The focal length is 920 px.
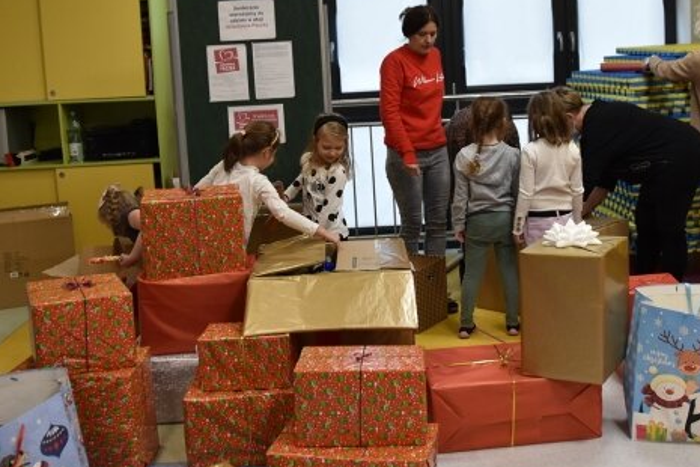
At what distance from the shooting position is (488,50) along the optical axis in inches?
239

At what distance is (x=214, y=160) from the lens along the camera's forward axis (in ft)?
16.8

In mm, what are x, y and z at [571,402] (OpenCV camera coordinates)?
(725, 554, 3003)

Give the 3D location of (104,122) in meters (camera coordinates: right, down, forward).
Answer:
(-1.57, -0.72, 5.99)

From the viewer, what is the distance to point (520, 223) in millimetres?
3874

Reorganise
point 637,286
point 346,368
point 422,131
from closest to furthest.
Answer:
1. point 346,368
2. point 637,286
3. point 422,131

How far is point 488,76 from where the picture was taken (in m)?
6.08

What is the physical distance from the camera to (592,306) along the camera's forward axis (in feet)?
9.47

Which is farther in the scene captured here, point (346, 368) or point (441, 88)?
point (441, 88)

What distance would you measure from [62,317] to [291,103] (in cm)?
246

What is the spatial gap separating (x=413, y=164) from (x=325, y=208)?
527 mm

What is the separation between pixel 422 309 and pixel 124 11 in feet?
8.67

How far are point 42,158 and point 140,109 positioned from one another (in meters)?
0.67

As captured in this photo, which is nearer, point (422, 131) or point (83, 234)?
point (422, 131)

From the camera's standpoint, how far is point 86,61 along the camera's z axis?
5.51m

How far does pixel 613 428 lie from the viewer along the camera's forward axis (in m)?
3.10

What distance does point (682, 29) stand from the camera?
596 centimetres

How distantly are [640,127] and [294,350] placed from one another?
1.98 metres

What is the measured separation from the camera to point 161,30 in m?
5.72

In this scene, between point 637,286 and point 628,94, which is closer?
point 637,286

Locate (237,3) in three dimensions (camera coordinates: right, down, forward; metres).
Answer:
(-0.61, -1.25, 4.98)

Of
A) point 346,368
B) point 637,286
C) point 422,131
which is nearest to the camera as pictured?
point 346,368

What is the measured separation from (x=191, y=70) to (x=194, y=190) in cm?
179
